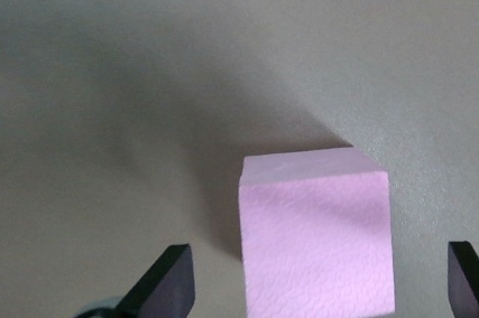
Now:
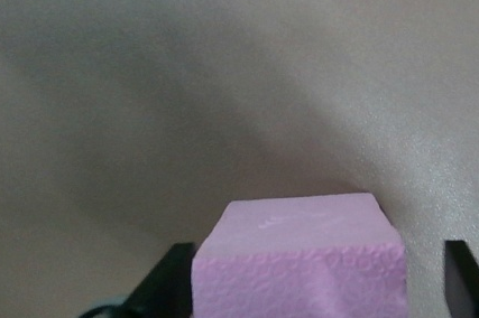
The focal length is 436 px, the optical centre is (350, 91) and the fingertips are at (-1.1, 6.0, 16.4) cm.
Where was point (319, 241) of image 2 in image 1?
[326, 173]
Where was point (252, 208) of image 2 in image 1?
[266, 159]
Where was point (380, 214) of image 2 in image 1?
[367, 158]
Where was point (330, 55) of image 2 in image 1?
[320, 39]
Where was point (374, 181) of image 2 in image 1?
[357, 138]
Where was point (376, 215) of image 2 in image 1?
[364, 158]
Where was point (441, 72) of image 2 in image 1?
[408, 51]
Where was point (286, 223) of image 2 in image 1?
[297, 165]
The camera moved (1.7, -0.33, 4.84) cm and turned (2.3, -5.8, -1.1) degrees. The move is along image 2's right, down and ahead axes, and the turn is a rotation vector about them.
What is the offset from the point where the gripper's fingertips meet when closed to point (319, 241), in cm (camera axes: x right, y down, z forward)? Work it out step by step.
In image 1: (326, 173)
Lens distortion: small
Without the rotation = (326, 173) rotated by (-2.3, 5.8, 1.1) degrees = (368, 191)
Parallax in y = 191 - 241 = -50 px
Pixels from centre = 191 - 91 = 100 px
Depth = (focal length * move down - pixels from centre * move ahead) / parallax = (436 * (-0.33) - 100 * 4.84) / (-50) = (-143.88 - 484) / (-50) = -627.88 / (-50) = 12.6 cm
Right of the camera = (x - centre x) * depth / focal length = (319 - 350) * 12.6 / 436 = -0.9 cm
Down from the camera = (y - centre y) * depth / focal length = (241 - 91) * 12.6 / 436 = 4.3 cm
From the fingertips = (right, down, depth) - fingertips = (-0.9, 4.3, 12.6) - (-1.1, 6.0, 16.4) = (0.2, -1.7, -3.8) cm
Would closing now pinch that exact spot? no
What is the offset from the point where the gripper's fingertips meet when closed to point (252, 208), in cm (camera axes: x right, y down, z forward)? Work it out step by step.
In image 1: (266, 159)
Lens distortion: small
Without the rotation = (266, 159) rotated by (-2.3, 5.8, 1.1) degrees = (309, 175)
Parallax in x = 309 - 252 = 57 px
Pixels from centre = 309 - 350 = -41 px
Depth = (focal length * move right - pixels from centre * move ahead) / parallax = (436 * 1.7 - (-41) * 4.84) / 57 = (741.2 - (-198.44)) / 57 = 939.64 / 57 = 16.5 cm
Right of the camera = (x - centre x) * depth / focal length = (252 - 350) * 16.5 / 436 = -3.7 cm
Down from the camera = (y - centre y) * depth / focal length = (208 - 91) * 16.5 / 436 = 4.4 cm
From the fingertips = (right, down, depth) - fingertips = (-3.7, 4.4, 16.5) - (-1.1, 6.0, 16.4) = (-2.6, -1.6, 0.1) cm
Would closing now pinch that exact spot? maybe
